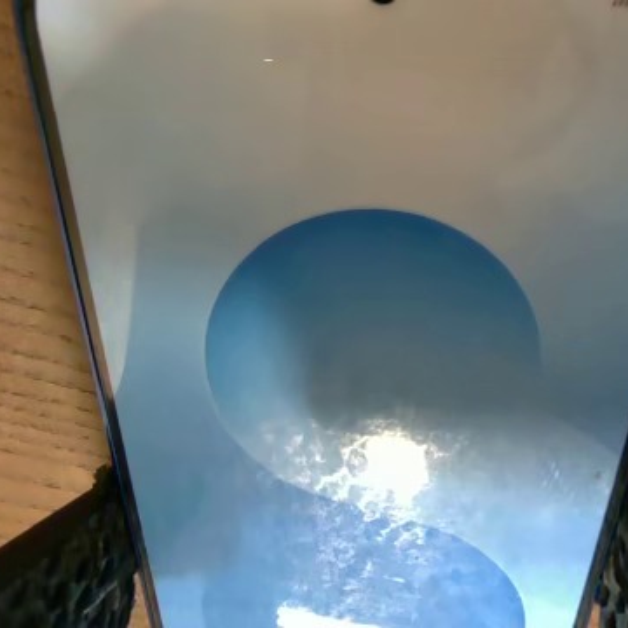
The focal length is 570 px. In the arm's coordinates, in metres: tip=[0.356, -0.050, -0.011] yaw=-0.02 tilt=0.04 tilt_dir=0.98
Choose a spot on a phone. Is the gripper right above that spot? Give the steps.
Phone: pixel (386, 184)
Spot straight below the gripper: (366, 515)
Offset right in the picture ~ 0.002 m
Offset up in the picture ~ 0.057 m
Picture right, in the arm's axes = (cos(yaw), sin(yaw)) = (cos(-0.02), sin(-0.02)) = (1.000, -0.020)
Picture up, in the arm's axes = (-sin(yaw), cos(yaw)) = (0.020, 1.000)
Move = offset right * picture right + offset up * picture up = 0.002 * (1.000, -0.020) + 0.057 * (0.020, 1.000) = (0.003, 0.057) m
Target = tip + move = (0.356, -0.050) + (0.003, 0.057) = (0.359, 0.007) m
Length of the move = sqrt(0.003**2 + 0.057**2) = 0.057 m
Lined up (within 0.02 m)? 0.057 >= 0.02, so no
